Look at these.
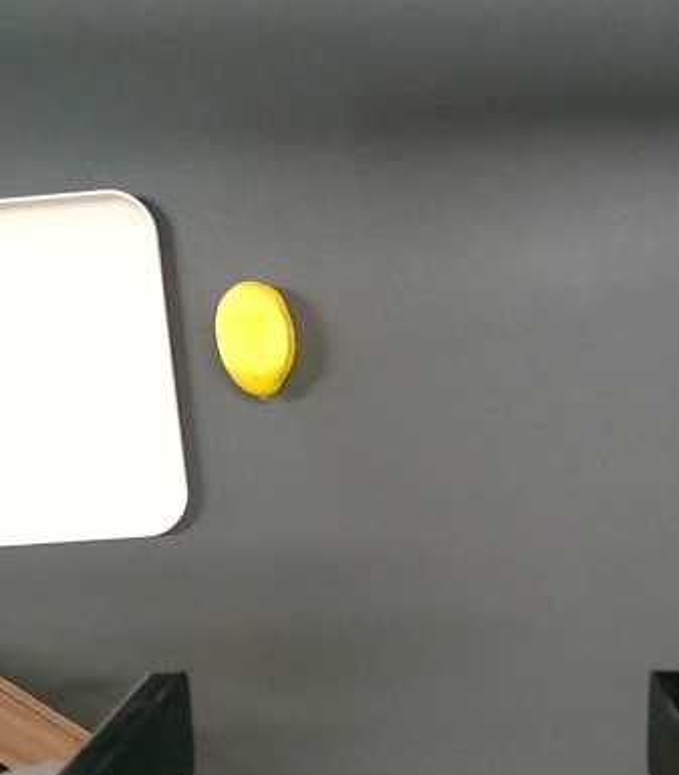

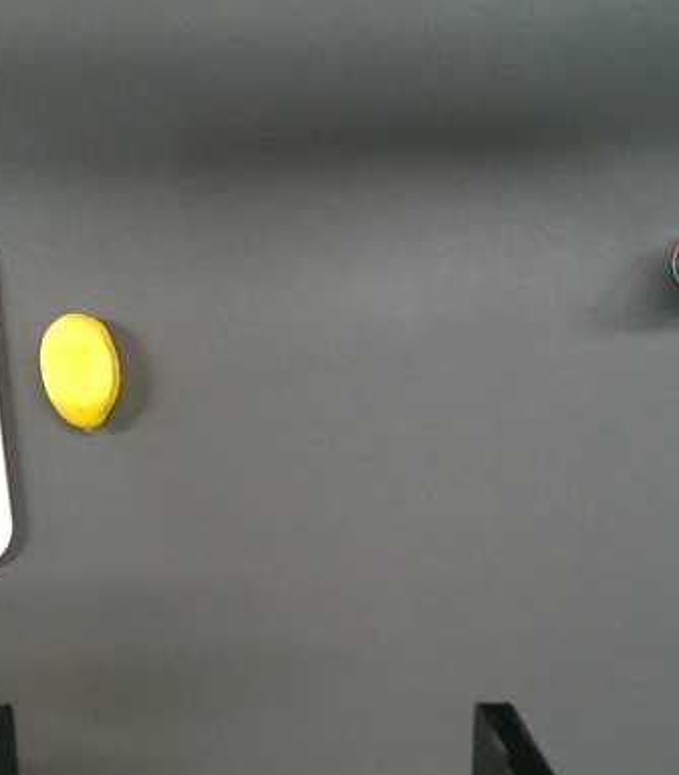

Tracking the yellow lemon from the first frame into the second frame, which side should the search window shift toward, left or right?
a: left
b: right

a

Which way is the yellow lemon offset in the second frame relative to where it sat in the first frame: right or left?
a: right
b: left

b

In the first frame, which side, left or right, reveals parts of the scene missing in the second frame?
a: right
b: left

b

